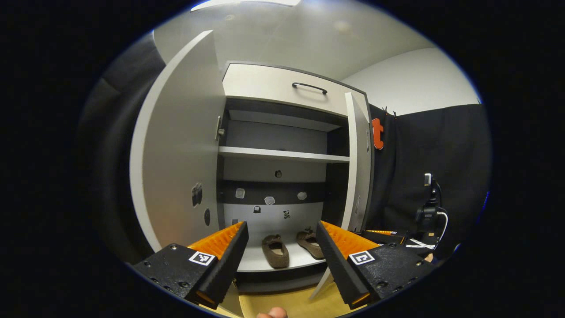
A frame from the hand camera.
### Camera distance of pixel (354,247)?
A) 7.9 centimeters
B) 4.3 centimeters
A)

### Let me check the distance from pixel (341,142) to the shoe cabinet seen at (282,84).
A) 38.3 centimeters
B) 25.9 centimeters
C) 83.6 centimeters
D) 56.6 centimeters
A)

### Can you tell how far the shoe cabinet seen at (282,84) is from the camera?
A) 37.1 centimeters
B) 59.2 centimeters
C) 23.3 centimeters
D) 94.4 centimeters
A)

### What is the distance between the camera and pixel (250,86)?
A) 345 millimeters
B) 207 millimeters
A)

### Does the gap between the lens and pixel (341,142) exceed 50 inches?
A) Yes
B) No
B)

